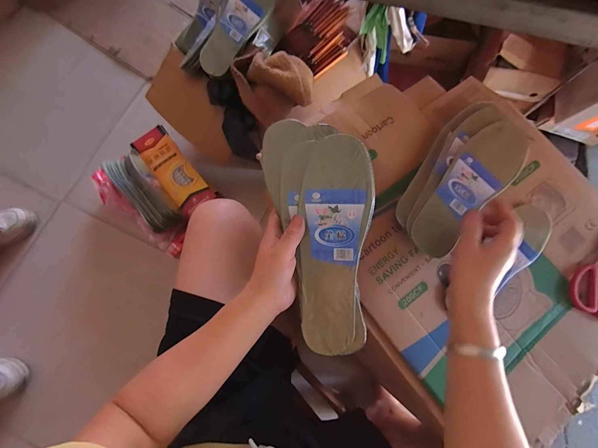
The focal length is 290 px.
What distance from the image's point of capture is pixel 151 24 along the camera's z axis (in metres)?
1.08

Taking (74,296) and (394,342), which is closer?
(394,342)

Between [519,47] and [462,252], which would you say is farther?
[519,47]

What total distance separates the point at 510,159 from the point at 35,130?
4.601 ft

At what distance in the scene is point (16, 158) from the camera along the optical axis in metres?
1.02

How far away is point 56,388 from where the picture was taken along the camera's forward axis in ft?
2.77

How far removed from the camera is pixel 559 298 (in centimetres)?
42.2

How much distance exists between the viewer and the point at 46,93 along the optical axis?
0.97 meters

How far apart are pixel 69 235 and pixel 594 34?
1.16 meters

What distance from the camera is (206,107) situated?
0.76m

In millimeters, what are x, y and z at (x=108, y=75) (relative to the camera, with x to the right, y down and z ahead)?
(-669, -523, 1024)

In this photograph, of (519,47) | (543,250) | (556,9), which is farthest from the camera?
(519,47)

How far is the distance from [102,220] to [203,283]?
1.993ft

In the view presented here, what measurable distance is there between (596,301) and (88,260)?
1.18 metres

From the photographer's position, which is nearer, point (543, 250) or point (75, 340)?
point (543, 250)

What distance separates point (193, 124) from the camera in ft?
2.53

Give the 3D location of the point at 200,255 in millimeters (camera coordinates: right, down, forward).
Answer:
(-168, 54, 499)

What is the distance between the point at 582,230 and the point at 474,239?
0.831 ft

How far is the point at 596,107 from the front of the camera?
0.69 metres

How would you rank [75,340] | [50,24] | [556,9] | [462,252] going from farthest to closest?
[50,24], [75,340], [462,252], [556,9]

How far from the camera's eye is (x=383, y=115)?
464 mm

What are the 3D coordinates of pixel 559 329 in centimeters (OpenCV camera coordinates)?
(36.8, 15.0, 41.2)

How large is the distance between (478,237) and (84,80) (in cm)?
128.9
